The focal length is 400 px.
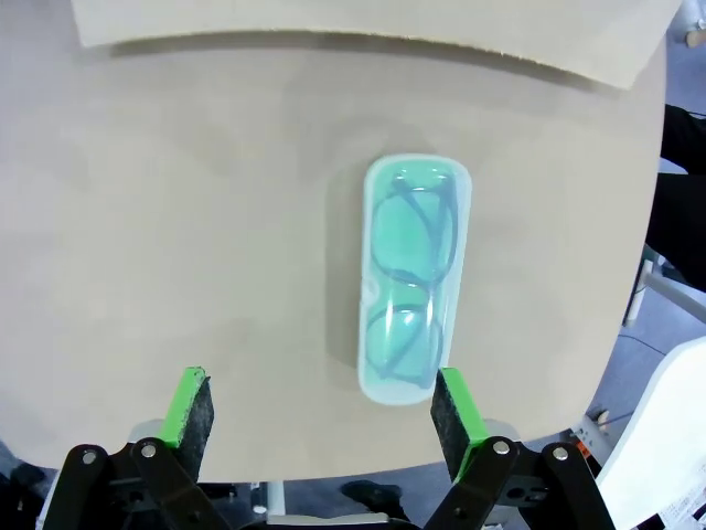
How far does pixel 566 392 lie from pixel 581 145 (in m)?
0.231

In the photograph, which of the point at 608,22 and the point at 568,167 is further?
the point at 568,167

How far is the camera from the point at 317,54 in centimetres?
19.6

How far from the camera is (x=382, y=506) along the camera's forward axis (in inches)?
57.60

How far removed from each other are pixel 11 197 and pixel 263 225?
0.567 ft

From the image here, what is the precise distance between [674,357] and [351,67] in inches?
20.17

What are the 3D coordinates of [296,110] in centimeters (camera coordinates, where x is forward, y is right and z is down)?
(20.6, -3.1, -8.8)

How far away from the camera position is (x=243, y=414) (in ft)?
0.899

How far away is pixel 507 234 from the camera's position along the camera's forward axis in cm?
25.8

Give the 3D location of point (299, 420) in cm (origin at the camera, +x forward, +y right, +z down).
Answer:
(28.4, -4.0, 11.0)

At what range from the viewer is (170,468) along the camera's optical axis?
80 mm

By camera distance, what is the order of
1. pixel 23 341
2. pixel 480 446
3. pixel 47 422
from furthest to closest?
pixel 47 422 > pixel 23 341 > pixel 480 446

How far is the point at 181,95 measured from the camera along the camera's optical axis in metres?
0.190

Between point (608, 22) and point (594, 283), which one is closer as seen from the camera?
point (608, 22)

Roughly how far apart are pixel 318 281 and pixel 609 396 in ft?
6.703

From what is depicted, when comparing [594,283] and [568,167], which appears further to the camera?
[594,283]

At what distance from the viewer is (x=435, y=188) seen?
0.221m

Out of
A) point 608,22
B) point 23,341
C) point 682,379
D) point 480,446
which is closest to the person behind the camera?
point 480,446

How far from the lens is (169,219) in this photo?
0.214 meters

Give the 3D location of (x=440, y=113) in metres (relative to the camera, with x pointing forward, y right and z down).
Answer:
(0.219, 0.051, -0.094)

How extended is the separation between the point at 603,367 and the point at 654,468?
0.403 m

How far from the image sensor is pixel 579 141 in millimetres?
242

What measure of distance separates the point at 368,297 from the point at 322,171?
0.077m
